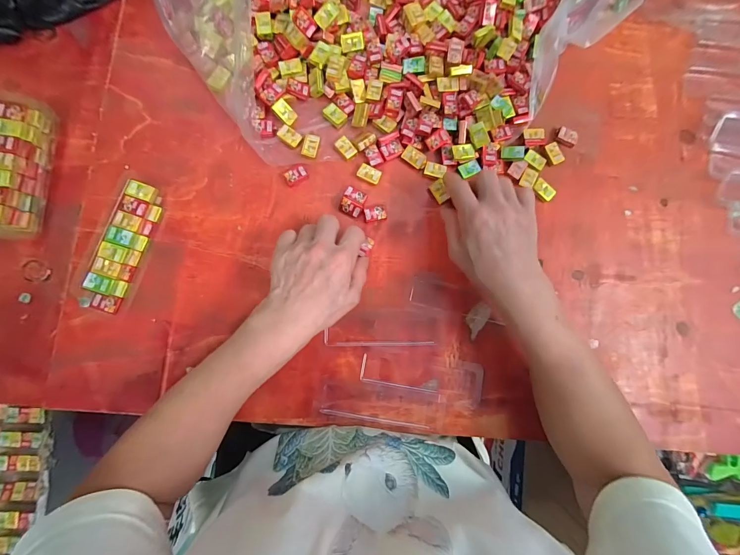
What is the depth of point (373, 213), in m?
0.376
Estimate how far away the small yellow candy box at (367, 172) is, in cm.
38.2
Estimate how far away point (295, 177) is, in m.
0.370
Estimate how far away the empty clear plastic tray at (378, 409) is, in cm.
35.6
